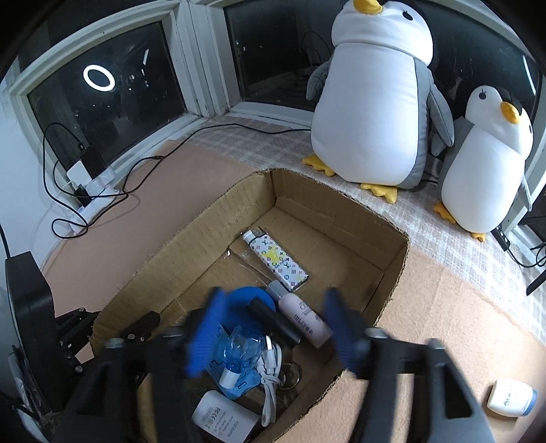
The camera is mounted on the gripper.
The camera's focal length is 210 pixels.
* **viewer distance to point (x=281, y=240):** 23.1 centimetres
* **measured distance point (x=419, y=140) to point (x=346, y=313):** 23.9 centimetres
* **distance from camera to point (x=346, y=313):** 8.4 centimetres
* **farther of point (x=373, y=236) and point (x=158, y=237):** point (x=158, y=237)
* **point (x=425, y=383) depth value:** 4.3 centimetres
* **point (x=301, y=175) camera depth:** 20.3 centimetres
* **distance point (x=373, y=236) to point (x=301, y=175):** 9.2 centimetres
